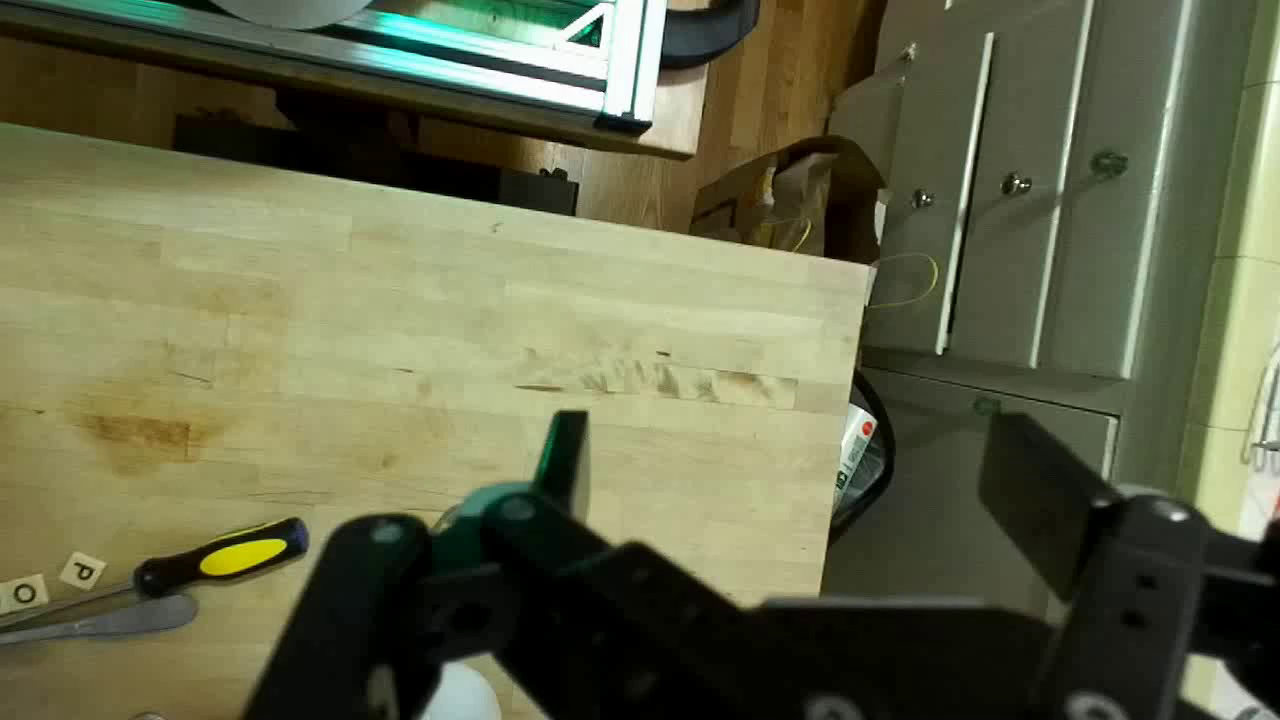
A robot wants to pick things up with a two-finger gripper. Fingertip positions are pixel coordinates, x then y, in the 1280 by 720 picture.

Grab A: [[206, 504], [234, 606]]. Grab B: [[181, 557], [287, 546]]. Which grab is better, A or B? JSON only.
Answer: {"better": "A", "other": "too_narrow"}

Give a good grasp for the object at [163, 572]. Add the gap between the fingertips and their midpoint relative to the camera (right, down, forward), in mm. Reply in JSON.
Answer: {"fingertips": [[211, 521], [236, 589]], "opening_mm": 46, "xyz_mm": [-260, 120, 454]}

